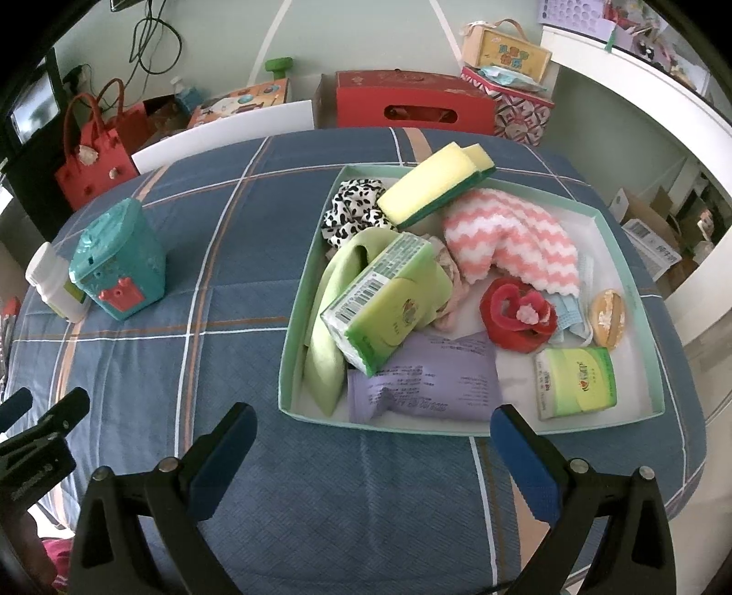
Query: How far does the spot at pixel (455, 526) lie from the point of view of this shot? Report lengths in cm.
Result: Approximately 13.2 centimetres
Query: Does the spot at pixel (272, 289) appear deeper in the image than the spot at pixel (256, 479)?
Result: Yes
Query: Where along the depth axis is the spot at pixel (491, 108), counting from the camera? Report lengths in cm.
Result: Approximately 42.5 centimetres
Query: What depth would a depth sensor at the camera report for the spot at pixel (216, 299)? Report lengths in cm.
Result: Approximately 20.9 centimetres
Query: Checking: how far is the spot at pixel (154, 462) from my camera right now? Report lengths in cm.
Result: Approximately 14.2 centimetres
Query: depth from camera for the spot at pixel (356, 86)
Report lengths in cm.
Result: Approximately 39.7 centimetres
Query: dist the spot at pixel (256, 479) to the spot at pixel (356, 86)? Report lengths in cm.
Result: Approximately 60.7 centimetres
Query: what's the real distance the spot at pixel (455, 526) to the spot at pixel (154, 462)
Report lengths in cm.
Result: Approximately 21.2 centimetres
